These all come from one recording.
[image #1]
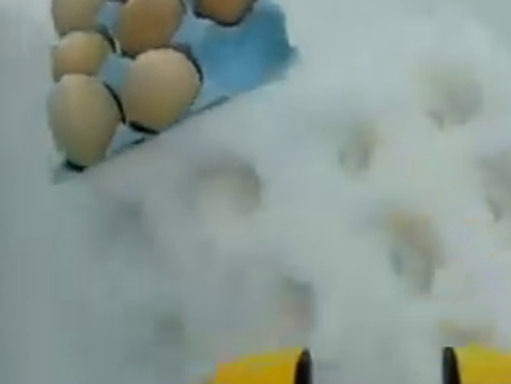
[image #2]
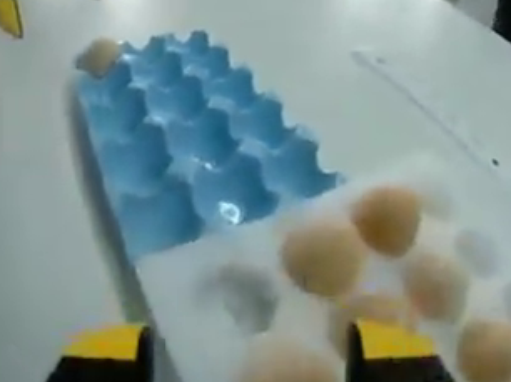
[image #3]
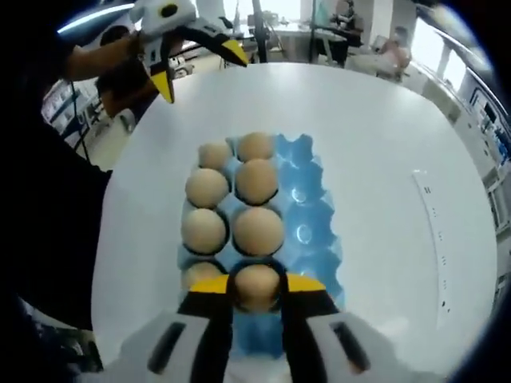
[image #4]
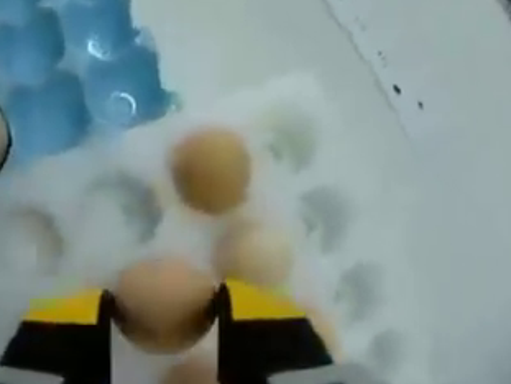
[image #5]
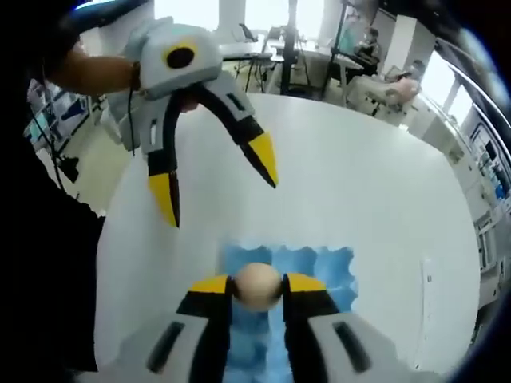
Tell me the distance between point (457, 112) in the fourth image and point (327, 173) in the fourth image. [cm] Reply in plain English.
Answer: My estimate is 23.3 cm.
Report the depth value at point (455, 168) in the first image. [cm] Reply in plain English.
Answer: About 14.4 cm.
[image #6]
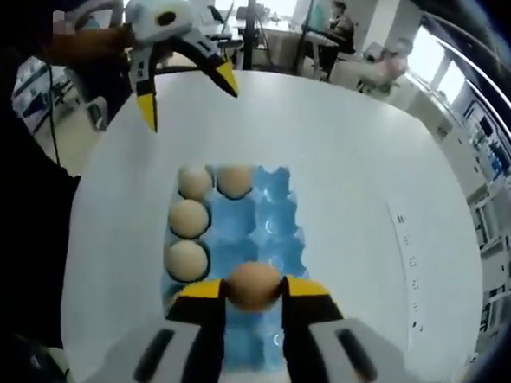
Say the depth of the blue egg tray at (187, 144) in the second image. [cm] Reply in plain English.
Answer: Close to 23.3 cm.
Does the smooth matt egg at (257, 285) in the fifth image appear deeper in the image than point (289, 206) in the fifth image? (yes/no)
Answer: No.
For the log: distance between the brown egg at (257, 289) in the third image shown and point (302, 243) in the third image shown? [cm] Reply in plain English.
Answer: Estimated: 6.3 cm.
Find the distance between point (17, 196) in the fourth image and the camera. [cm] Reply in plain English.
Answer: That's 13.8 cm.
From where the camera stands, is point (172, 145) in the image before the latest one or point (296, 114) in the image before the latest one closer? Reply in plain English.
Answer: point (172, 145) in the image before the latest one
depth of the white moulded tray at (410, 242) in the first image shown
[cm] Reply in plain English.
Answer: Looks like 14.0 cm.
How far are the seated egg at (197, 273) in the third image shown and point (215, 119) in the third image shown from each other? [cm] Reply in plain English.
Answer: I get 25.2 cm.
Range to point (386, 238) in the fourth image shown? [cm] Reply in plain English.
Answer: Somewhere near 25.3 cm.
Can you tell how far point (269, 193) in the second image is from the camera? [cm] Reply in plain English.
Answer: The depth is 21.2 cm.
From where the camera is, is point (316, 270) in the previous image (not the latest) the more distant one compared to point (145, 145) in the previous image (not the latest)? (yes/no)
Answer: Yes.
